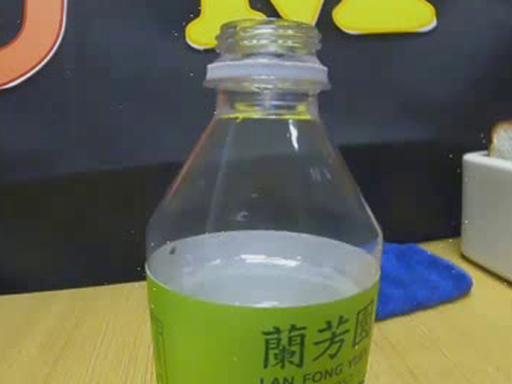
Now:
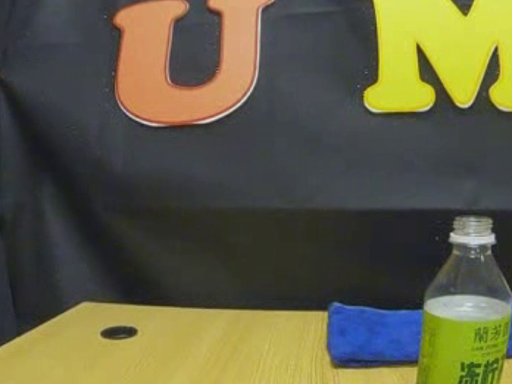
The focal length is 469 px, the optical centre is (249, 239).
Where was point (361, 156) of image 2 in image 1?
[186, 100]
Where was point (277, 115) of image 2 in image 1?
[89, 66]
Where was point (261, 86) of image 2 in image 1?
[69, 36]
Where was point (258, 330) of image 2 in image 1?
[94, 312]
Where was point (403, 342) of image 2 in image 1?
hidden
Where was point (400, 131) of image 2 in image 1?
hidden
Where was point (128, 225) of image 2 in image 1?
out of view
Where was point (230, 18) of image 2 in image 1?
out of view
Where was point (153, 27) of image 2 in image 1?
out of view
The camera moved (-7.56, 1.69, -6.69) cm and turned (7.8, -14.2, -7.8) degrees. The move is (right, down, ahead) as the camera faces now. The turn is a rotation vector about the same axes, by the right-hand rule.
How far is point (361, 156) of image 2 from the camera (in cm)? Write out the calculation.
In image 1: (186, 100)
Lens distortion: too large to triangulate
Depth by eye ≈ 62.9 cm
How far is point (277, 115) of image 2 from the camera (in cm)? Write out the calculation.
In image 1: (89, 66)
Lens distortion: too large to triangulate
Depth by eye ≈ 65.8 cm
